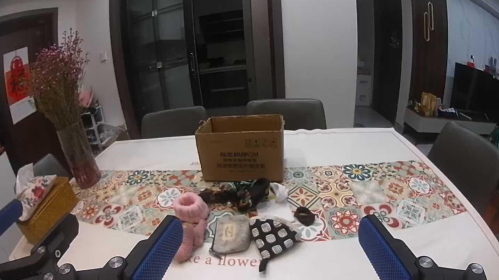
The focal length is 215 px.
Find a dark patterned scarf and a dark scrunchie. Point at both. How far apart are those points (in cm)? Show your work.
Dark patterned scarf: at (243, 192), depth ≈ 50.4 cm
Dark scrunchie: at (303, 214), depth ≈ 45.5 cm
Offset across the image ≈ 14.6 cm
Depth offset = 50.4 - 45.5 = 4.9 cm
Distance = √(offset across the image² + depth offset²) = √(14.6² + 4.9²) = 15.4 cm
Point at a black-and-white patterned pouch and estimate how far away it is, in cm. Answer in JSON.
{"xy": [273, 236], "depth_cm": 38.7}
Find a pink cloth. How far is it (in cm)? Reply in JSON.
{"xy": [189, 239], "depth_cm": 37.6}
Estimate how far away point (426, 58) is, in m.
2.029
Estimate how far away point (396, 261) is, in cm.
6.9
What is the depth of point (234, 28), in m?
3.230
